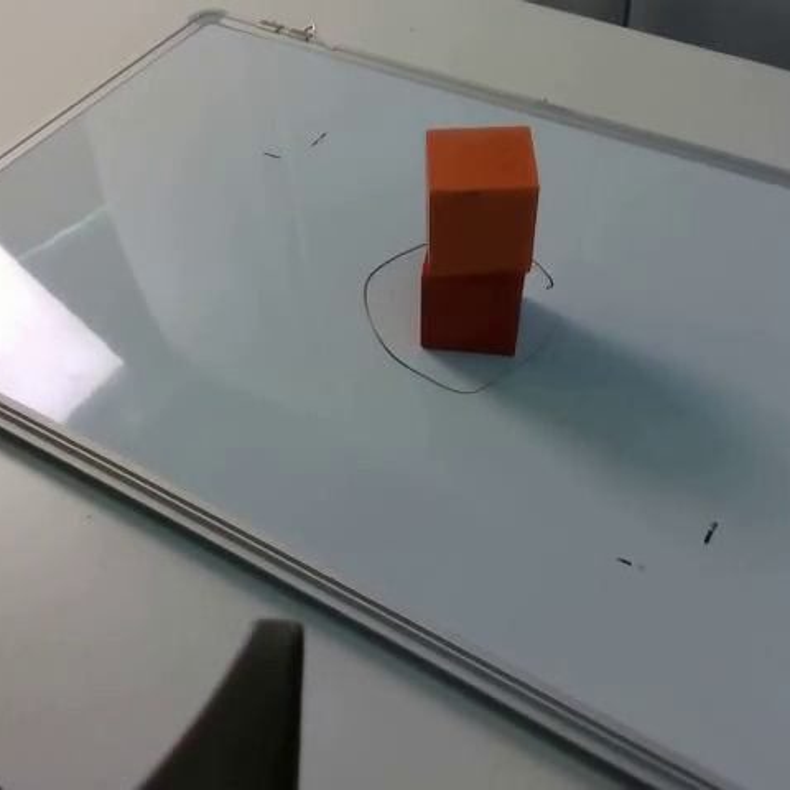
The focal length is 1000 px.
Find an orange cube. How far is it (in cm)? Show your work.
Location: (483, 176)
Edge pixels: (483, 129), (483, 274)
Span in pixels = 274 - 129 = 145 px
Real span ≈ 6.7 cm
Distance from the camera = focal length · real span / span in pixels = 1000 · 6.7 / 145 = 46.2 cm
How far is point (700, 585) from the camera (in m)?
0.43
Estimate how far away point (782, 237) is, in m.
0.57
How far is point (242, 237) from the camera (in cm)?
60.0
